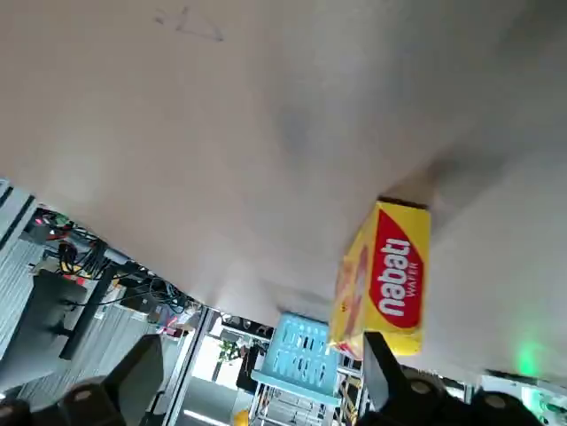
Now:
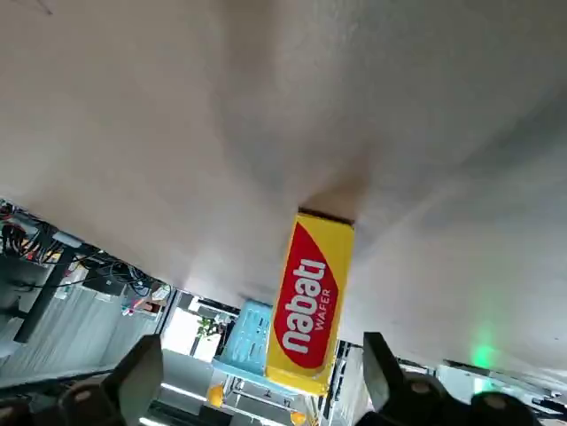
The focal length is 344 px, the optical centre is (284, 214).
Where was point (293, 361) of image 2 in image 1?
[391, 323]
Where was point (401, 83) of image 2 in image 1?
[506, 75]
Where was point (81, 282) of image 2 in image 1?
[119, 301]
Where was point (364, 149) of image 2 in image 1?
[459, 133]
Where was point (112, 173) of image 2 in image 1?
[205, 177]
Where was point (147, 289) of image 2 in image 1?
[180, 308]
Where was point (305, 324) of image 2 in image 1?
[397, 292]
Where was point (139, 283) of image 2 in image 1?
[174, 301]
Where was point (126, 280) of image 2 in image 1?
[162, 297]
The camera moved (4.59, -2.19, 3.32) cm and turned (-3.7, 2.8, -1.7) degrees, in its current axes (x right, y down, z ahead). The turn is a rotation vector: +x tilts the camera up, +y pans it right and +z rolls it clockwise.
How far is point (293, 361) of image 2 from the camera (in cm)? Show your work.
Match in image 1: (391, 323)
Lens distortion: small
Without the rotation = (391, 323) rotated by (3.7, -2.8, 1.7) degrees = (368, 300)
Disparity in x = 368 - 293 = 75 px
Pixels from centre = 368 - 284 = 84 px
Depth = (focal length × move right - pixels from centre × move ahead) / disparity = (344 × 4.59 - 84 × 3.32) / 75 = (1578.96 - 278.88) / 75 = 1300.08 / 75 = 17.3 cm
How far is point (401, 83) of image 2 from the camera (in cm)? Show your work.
Match in image 1: (506, 75)
Lens distortion: small
Without the rotation = (506, 75) rotated by (3.7, -2.8, 1.7) degrees = (493, 60)
Disparity in x = 493 - 401 = 92 px
Pixels from centre = 493 - 284 = 209 px
Depth = (focal length × move right - pixels from centre × move ahead) / disparity = (344 × 4.59 - 209 × 3.32) / 92 = (1578.96 - 693.88) / 92 = 885.08 / 92 = 9.6 cm
